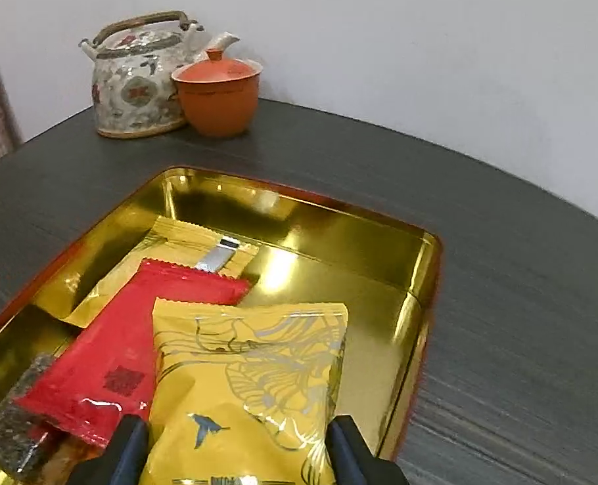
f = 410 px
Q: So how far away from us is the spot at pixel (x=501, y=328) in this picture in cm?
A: 22.7
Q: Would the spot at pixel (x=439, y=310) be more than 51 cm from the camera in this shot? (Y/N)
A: N.
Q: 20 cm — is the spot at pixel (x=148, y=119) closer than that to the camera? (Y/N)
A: N.
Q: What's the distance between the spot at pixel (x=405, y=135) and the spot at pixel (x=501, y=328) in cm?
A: 26.9
